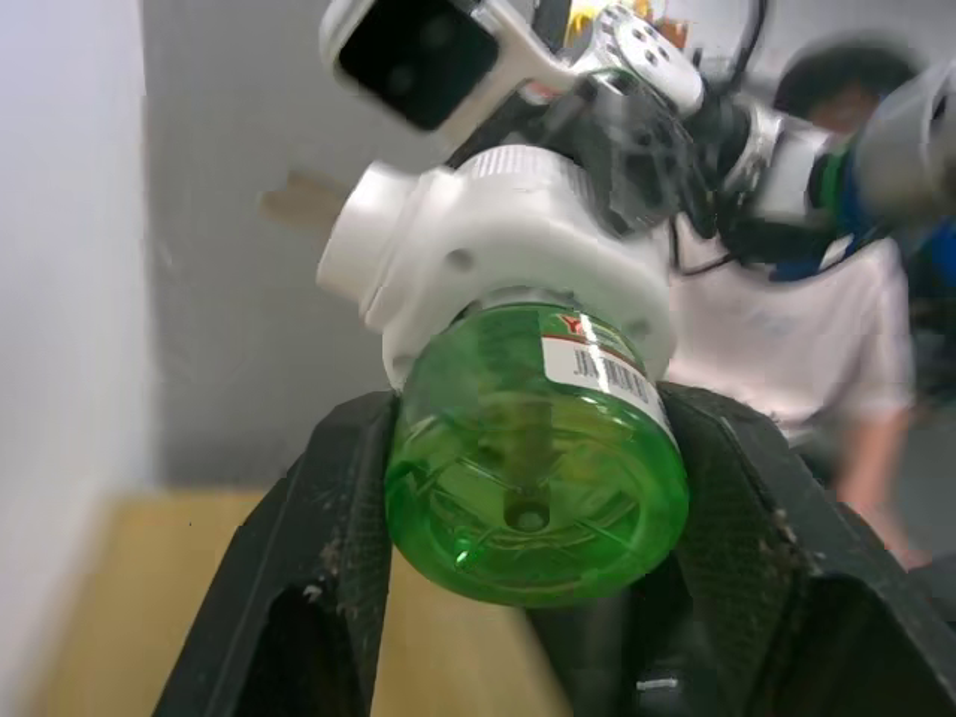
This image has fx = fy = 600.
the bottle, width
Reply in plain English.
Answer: The bottle is roughly 0.037 metres across.
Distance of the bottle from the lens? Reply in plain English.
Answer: Looking through the camera, the bottle is about 0.078 metres away.
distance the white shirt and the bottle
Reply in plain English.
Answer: The distance of the white shirt from the bottle is about 1.005 metres.
